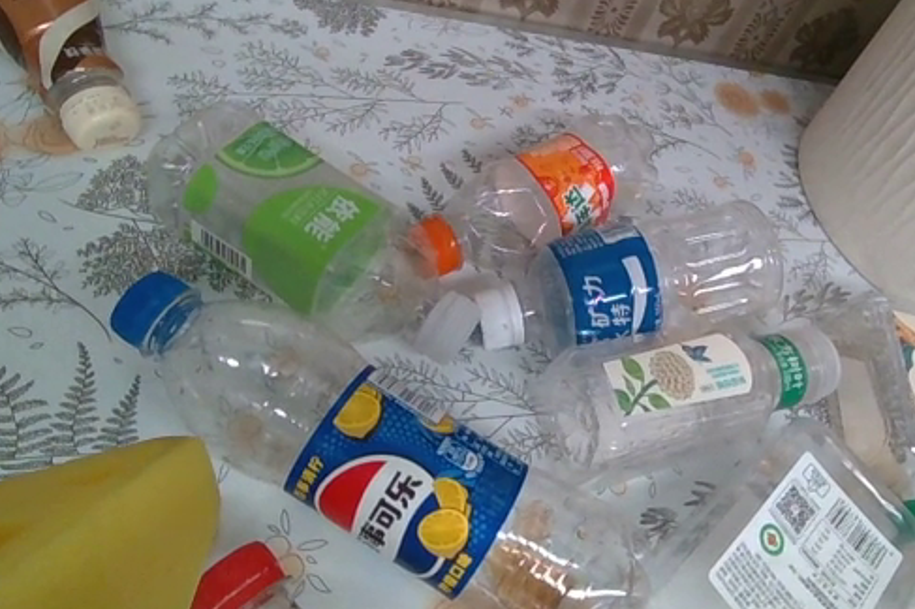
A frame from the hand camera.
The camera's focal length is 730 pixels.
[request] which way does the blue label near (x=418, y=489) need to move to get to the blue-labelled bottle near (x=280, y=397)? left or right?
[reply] Left.
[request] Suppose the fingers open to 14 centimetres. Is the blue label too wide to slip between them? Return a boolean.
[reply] False
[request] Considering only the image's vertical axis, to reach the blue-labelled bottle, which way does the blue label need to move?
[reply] Up.
